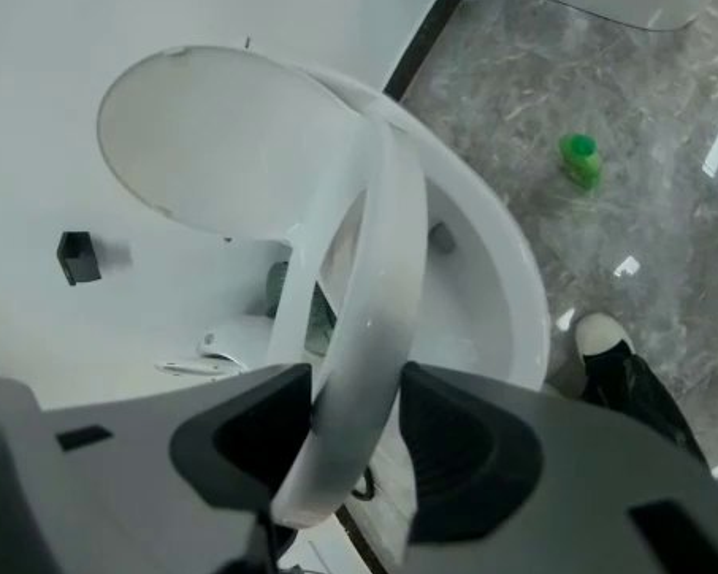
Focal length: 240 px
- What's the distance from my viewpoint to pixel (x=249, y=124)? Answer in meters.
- 0.312 m from the camera.
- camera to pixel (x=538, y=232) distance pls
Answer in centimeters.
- Close to 50.1 cm.
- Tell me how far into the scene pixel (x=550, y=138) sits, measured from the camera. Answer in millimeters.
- 422 mm.
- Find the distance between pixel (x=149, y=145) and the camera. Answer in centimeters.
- Looks like 27.4 cm.
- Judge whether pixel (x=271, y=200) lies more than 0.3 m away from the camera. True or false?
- true
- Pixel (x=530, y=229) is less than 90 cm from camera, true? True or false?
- true
